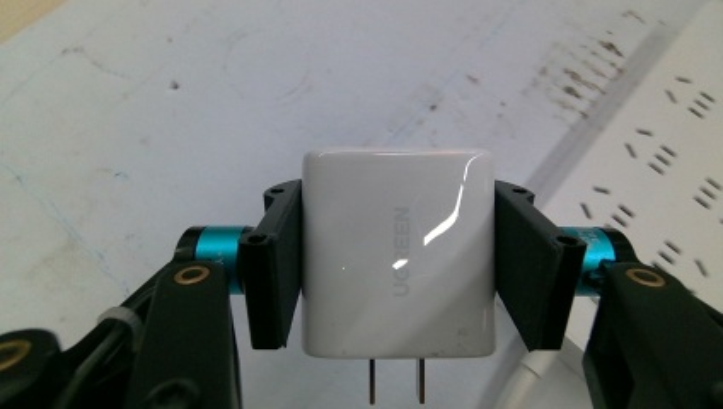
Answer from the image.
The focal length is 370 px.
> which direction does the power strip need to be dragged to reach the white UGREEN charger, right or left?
Left
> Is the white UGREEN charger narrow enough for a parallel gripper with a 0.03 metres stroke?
No
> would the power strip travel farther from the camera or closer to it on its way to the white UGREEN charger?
Closer
